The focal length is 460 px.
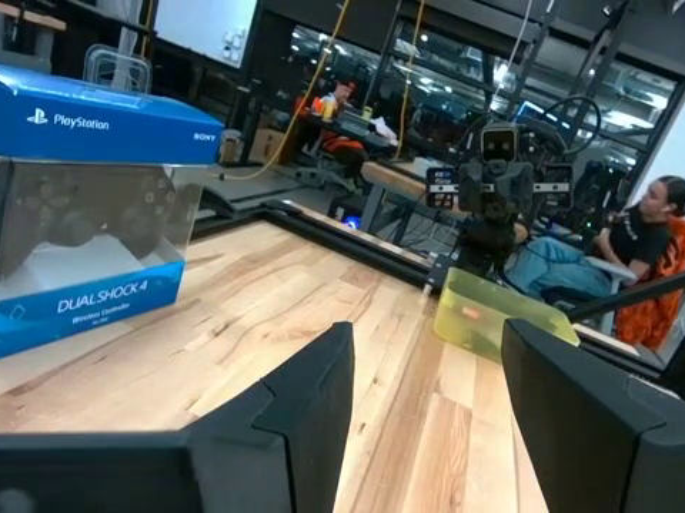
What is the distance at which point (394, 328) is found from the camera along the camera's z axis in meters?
0.58

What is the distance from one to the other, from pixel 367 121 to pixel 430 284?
3.41m

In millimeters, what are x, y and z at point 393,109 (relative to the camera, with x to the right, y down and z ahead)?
(486, -1397, 4354)

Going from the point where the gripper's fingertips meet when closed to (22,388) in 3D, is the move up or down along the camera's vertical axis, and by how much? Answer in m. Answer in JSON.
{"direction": "down", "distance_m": 0.064}

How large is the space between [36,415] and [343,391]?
0.936 feet

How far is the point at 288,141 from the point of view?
4.34 meters

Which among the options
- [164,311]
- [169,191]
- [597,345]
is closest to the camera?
[169,191]

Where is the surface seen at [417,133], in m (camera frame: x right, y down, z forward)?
(0.718, -1.174, 4.358)

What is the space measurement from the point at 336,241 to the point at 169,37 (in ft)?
15.56

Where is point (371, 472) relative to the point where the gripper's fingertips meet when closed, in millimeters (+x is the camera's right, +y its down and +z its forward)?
(1, 138, 228)

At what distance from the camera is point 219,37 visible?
182.62 inches

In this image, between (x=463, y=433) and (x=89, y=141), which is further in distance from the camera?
(x=463, y=433)

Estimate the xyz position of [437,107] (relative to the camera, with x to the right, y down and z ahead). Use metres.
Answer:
(0.897, -1.403, 4.289)

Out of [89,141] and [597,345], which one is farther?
[597,345]

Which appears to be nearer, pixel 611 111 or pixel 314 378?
pixel 314 378

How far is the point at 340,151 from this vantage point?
158.28 inches

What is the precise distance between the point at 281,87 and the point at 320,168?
80.3 cm

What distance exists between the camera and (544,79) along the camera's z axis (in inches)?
161.65

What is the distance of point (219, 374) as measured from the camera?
1.272ft

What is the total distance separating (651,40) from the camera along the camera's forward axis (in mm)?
3909

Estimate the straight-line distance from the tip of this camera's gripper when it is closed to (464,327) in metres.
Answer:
0.52

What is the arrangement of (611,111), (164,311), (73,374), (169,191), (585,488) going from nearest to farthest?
(585,488) → (73,374) → (169,191) → (164,311) → (611,111)

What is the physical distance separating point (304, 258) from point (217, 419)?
641 mm

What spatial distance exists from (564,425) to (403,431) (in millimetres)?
343

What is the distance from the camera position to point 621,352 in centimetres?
71.5

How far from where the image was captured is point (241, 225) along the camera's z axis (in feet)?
2.44

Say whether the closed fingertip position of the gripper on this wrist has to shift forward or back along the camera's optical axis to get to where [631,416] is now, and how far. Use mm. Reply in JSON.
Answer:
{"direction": "back", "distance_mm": 50}
